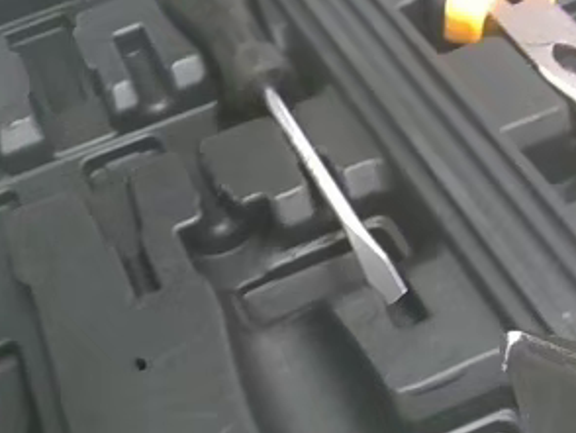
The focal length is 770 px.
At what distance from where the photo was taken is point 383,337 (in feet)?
0.568

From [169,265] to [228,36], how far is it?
78mm

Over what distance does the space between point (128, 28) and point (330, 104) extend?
73 millimetres

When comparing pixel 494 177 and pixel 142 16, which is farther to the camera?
pixel 142 16

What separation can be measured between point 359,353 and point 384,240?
0.037m

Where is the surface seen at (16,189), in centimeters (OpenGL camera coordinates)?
(-7.9, 0.8, -21.7)

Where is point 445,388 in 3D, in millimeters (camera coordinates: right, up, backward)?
(33, -37, -168)

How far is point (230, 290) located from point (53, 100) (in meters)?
0.089

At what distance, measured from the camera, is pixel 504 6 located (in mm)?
230

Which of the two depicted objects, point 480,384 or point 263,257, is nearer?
point 480,384

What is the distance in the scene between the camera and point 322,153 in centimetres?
20.7

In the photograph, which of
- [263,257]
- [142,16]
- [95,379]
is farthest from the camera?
[142,16]

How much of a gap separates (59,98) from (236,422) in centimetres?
12.3

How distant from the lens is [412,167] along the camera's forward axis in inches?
7.75

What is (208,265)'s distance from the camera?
0.649ft

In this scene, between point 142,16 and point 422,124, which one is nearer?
point 422,124

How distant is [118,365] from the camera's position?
172 mm

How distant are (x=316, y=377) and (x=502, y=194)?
0.200 feet

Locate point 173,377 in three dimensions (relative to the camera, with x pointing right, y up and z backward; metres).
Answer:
(-0.026, -0.036, -0.171)

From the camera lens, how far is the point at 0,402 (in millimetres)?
176

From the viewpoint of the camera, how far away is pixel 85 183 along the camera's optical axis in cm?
21.9

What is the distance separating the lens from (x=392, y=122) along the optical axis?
0.204 meters

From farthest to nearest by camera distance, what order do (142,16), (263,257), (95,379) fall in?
(142,16) → (263,257) → (95,379)
